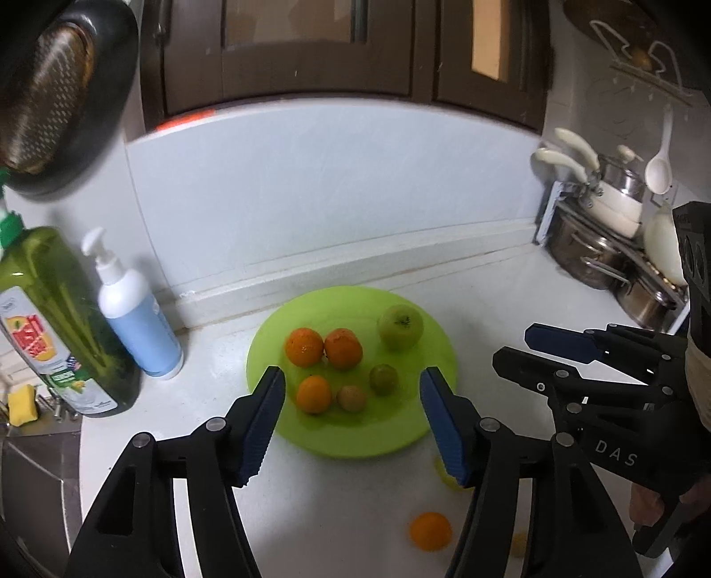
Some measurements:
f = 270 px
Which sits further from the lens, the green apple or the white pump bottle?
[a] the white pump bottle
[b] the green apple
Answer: [b]
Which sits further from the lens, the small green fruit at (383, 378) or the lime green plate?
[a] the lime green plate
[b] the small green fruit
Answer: [b]
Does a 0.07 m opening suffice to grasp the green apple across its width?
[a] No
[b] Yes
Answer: [b]
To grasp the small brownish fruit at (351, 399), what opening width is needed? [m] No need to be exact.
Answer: 0.03 m
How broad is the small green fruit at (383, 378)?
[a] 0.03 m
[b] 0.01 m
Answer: [a]
